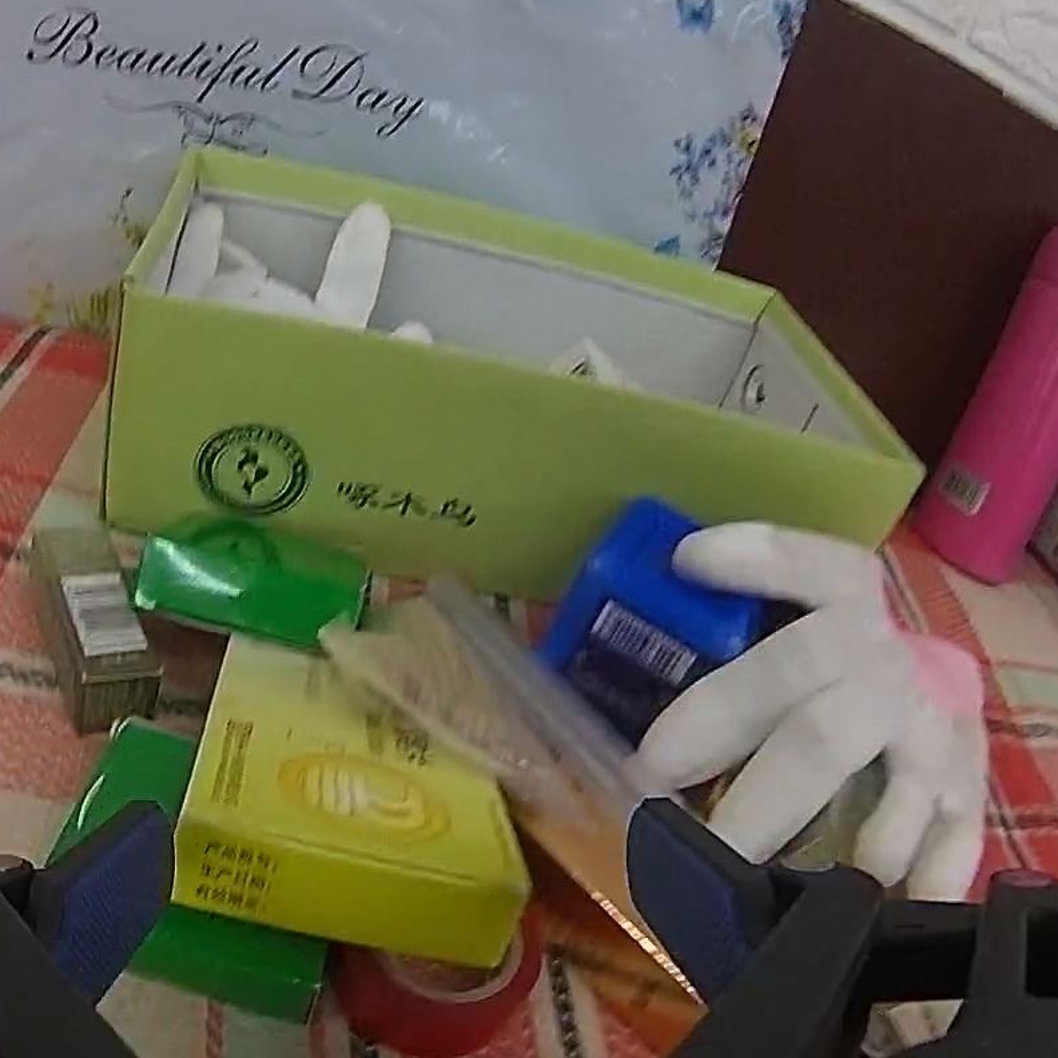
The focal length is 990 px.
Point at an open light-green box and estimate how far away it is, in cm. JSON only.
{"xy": [492, 460], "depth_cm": 30.9}
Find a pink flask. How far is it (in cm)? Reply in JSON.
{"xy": [1042, 406], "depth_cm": 42.1}
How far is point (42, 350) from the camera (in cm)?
40.7
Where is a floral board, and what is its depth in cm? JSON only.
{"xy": [253, 59], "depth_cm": 37.8}
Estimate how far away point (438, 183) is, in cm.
41.5
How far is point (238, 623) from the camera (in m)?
0.256
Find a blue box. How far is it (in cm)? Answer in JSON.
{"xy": [647, 619], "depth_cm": 27.9}
